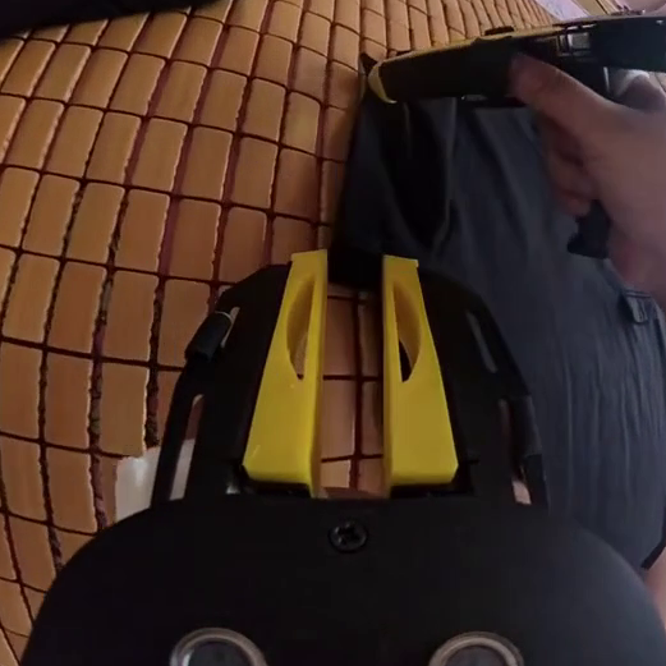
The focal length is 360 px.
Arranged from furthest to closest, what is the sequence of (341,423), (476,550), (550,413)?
(550,413) → (341,423) → (476,550)

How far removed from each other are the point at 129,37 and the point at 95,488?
26.6cm

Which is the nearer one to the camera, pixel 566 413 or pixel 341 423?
pixel 341 423

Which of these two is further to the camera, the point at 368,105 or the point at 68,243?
the point at 368,105

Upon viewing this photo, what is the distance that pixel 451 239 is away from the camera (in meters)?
0.252

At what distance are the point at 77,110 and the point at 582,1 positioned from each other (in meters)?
1.176

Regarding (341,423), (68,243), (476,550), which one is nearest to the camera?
(476,550)

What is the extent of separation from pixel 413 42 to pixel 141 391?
0.361m

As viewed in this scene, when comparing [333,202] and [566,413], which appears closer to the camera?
[333,202]

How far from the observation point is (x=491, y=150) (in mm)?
281

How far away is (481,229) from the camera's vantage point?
0.266m

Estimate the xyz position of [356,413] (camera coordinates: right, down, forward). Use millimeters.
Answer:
(13, 48, 212)

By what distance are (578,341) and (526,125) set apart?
0.238m

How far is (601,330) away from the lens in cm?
32.2

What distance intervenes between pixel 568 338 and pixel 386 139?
0.245 metres

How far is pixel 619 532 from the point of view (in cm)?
32.4

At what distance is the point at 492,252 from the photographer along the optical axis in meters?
0.268

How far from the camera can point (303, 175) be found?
0.208 metres

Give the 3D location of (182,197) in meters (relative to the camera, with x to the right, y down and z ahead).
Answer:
(-0.084, -0.070, 0.179)

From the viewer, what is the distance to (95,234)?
161mm

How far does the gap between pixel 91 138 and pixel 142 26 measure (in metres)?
0.094

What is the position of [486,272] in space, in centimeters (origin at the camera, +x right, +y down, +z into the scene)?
(12.0, -4.4, 26.3)

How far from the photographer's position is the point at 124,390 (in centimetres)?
16.4
